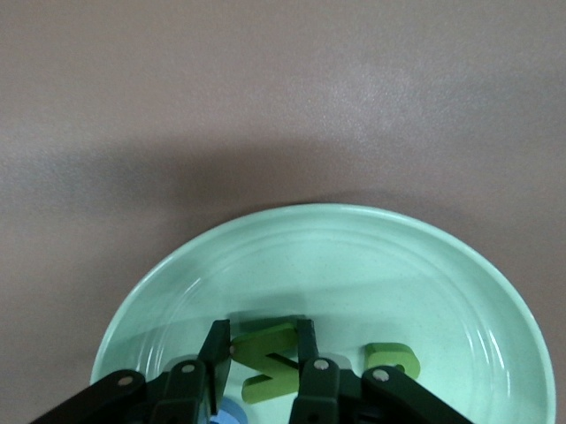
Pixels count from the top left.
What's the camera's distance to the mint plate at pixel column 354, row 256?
around 0.151 m
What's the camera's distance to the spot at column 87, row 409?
around 0.095 m
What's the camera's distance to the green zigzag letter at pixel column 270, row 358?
around 0.150 m
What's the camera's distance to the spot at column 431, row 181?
around 0.149 m
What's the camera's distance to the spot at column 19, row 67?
around 0.142 m
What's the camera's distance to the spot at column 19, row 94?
around 0.144 m
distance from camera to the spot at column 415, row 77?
around 0.141 m
